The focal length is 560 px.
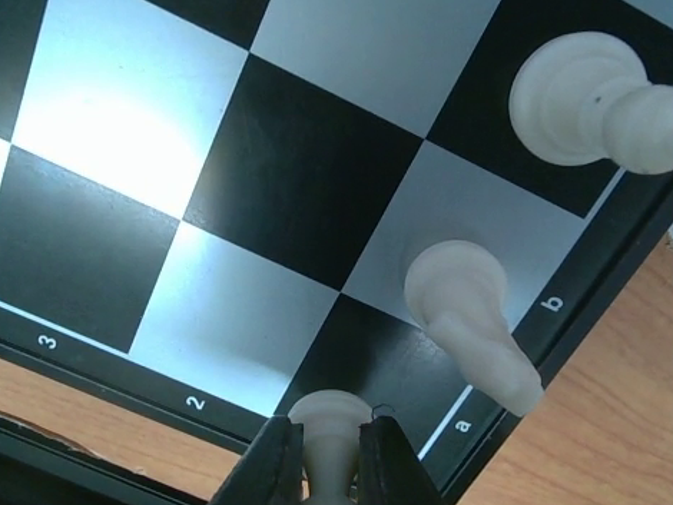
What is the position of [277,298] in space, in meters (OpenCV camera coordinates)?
(-0.011, 0.009, 0.105)

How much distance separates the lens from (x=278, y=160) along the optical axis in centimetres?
9.5

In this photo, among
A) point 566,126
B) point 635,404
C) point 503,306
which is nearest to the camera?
point 566,126

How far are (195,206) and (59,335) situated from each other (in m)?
0.040

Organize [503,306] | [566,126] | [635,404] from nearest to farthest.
1. [566,126]
2. [503,306]
3. [635,404]

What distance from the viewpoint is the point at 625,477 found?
140 millimetres

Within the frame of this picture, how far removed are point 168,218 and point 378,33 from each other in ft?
0.156

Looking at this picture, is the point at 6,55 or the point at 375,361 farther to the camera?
the point at 375,361

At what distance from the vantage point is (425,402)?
0.113m

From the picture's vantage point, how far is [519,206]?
0.097 meters

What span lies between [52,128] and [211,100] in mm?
28

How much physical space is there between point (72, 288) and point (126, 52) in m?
0.045

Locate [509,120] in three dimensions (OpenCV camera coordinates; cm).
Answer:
(2.8, -2.2, 9.2)

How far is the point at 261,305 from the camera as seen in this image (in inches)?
4.16

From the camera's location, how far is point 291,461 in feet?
0.250

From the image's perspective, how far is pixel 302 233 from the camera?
0.100 m

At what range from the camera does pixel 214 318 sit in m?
0.107

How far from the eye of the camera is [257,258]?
0.335ft

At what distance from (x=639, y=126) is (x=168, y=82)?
2.69 inches

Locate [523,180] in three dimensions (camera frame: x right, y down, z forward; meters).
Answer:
(0.032, -0.012, 0.095)

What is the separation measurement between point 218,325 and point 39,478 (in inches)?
3.97

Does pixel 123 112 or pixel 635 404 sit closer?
pixel 123 112
